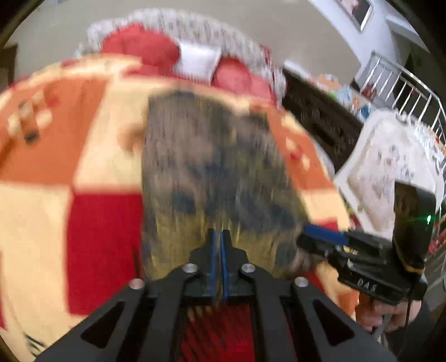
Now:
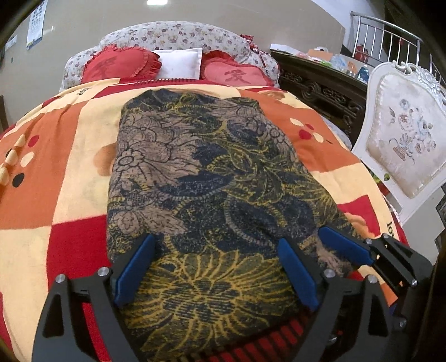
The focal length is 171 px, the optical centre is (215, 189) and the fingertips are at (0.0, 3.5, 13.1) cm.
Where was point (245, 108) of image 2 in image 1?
[252, 124]
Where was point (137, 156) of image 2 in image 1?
[163, 147]
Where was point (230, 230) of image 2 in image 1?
[231, 216]
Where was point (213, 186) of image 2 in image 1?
[221, 182]
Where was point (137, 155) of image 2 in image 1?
[163, 146]
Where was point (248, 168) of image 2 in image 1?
[248, 174]
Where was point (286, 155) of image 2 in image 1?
[277, 169]
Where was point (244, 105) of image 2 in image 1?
[251, 120]
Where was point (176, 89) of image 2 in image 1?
[198, 91]
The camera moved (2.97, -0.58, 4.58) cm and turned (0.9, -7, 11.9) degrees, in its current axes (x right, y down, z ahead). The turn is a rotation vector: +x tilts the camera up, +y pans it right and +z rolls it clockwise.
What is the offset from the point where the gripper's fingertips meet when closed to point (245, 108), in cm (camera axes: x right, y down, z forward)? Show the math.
Same point in image 1: (252, 124)
Lens distortion: too large to triangulate
Estimated depth ≈ 22.3 cm
Right of the camera ≈ 4.3 cm
Down from the camera ≈ -11.8 cm
Offset = (right, down, depth) - fingertips = (4.3, -11.8, 22.3) - (0.0, 3.5, 13.1) = (4.3, -15.3, 9.2) cm
If I closed now, would that point be between the fingertips? no
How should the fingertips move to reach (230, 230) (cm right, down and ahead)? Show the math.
Same point in image 1: (231, 216)
Lens distortion: small
With the camera's turn undone = (231, 216) rotated by (-0.9, 7, -11.9) degrees = (258, 213)
Disparity in x = 258 - 230 = 28 px
Pixels from centre = 258 - 215 = 43 px
Depth = (focal length × move right - pixels from centre × move ahead) / disparity = (171 × 2.97 - 43 × 4.58) / 28 = (507.87 - 196.94) / 28 = 310.93 / 28 = 11.1 cm
Right of the camera = (x - centre x) × depth / focal length = (230 - 215) × 11.1 / 171 = 1.0 cm
Down from the camera = (y - centre y) × depth / focal length = (230 - 189) × 11.1 / 171 = 2.7 cm
Offset = (right, down, depth) - fingertips = (1.0, 2.7, 11.1) - (0.0, 3.5, 13.1) = (1.0, -0.8, -2.0) cm
If I closed now, would that point be between the fingertips? maybe
